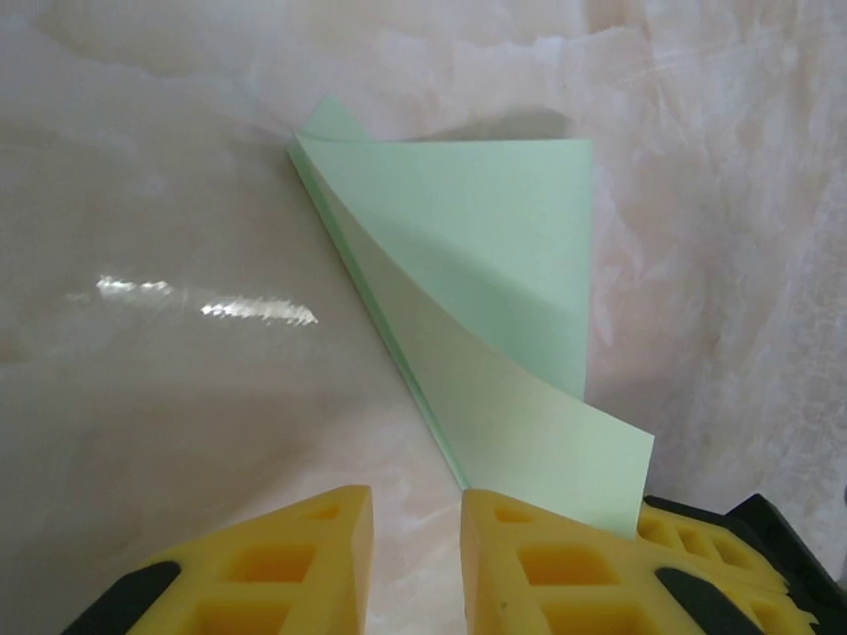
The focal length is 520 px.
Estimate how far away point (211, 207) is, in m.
0.084
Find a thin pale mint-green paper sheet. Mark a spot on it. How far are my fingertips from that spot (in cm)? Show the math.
Where the fingertips would meet: at (419, 511), depth ≈ 9.4 cm
Thin pale mint-green paper sheet: at (463, 238), depth ≈ 11.6 cm
Forward = object depth - fingertip depth = 11.6 - 9.4 = 2.2 cm
Right of the fingertips ≈ 1.0 cm
Down from the fingertips ≈ -5.3 cm
Straight-line distance = √(forward² + right² + down²) = √(2.2² + 1.0² + (-5.3)²) = 5.8 cm
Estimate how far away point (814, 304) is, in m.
0.298
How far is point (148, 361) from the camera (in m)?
0.082
